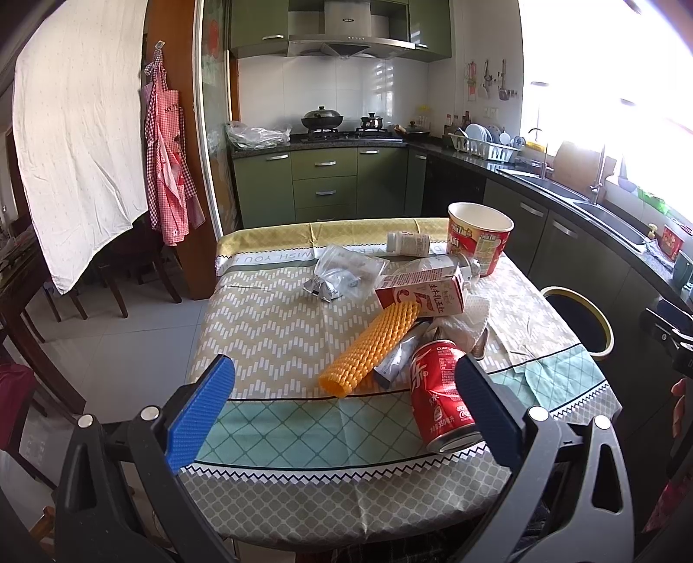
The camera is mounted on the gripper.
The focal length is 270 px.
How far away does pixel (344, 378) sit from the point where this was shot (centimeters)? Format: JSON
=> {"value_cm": 24.1}
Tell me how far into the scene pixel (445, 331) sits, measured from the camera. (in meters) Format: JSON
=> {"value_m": 0.313}
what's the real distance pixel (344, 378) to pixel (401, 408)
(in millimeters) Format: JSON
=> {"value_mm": 80}
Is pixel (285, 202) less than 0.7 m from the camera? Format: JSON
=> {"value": false}
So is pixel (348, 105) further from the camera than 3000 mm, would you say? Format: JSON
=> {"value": false}
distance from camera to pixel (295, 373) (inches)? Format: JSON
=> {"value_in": 11.9}
